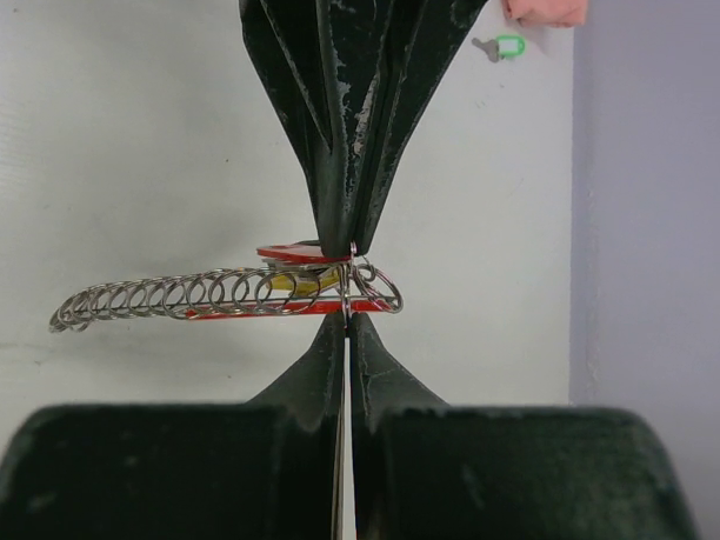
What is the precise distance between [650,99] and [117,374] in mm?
729

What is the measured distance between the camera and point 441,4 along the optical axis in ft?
0.321

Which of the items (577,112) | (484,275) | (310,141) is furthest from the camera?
(577,112)

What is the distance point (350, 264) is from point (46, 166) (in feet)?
0.620

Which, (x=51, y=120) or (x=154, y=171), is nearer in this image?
(x=51, y=120)

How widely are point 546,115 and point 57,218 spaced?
59.8cm

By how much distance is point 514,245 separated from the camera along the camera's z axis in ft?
1.822

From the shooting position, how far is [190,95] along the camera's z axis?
287 mm

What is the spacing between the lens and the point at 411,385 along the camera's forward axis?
0.089 m

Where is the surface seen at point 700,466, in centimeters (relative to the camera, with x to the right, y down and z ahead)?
(41.0, 23.6, 55.2)

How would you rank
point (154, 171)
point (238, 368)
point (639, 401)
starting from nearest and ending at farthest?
point (154, 171)
point (238, 368)
point (639, 401)

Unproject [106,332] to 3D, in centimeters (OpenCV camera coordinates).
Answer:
(-14.0, 3.4, 25.0)

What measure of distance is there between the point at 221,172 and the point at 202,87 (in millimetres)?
55

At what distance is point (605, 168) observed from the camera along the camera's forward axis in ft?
2.208

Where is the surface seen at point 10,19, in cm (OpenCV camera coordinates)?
(-17.5, -12.5, 22.6)

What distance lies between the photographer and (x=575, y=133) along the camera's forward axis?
691 millimetres

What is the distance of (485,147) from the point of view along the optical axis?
0.520 metres

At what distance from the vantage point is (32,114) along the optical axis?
0.755 feet

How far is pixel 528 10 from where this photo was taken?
552mm

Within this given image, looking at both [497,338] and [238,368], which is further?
[497,338]

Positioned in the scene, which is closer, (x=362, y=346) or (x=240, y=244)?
(x=362, y=346)

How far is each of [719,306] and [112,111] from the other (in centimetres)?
66.4

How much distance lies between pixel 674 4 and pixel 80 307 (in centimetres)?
80.1
